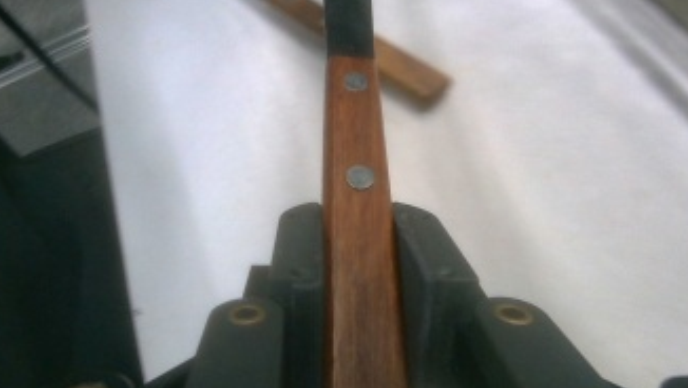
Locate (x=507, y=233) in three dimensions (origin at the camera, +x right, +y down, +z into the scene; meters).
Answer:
(0.057, 0.014, 0.165)

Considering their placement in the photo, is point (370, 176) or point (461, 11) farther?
point (461, 11)

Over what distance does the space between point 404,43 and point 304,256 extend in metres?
0.157

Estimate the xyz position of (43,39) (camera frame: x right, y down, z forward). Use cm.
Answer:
(-76.1, -39.3, 111.7)

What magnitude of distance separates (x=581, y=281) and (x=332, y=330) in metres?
0.116

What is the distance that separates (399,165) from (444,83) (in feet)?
0.124

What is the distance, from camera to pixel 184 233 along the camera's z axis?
0.590 ft

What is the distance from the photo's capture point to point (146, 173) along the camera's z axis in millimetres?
195

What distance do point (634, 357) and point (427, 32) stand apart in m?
0.148

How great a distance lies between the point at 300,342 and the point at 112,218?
18.1 cm

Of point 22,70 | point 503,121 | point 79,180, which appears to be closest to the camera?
point 503,121

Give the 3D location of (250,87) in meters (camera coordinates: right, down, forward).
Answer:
(-0.043, -0.049, 0.209)

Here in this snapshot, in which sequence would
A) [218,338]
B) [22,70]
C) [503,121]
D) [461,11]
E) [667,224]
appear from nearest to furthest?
[218,338] < [667,224] < [503,121] < [461,11] < [22,70]

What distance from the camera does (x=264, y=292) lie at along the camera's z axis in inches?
3.00

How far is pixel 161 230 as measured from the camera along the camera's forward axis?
0.182 m

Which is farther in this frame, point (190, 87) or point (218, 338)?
point (190, 87)

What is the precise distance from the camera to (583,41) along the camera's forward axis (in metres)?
0.197

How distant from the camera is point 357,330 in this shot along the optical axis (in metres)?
0.071

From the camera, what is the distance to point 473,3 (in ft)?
0.701

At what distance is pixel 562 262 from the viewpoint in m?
0.158

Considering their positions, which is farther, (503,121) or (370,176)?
(503,121)

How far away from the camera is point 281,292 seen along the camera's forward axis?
0.069 meters
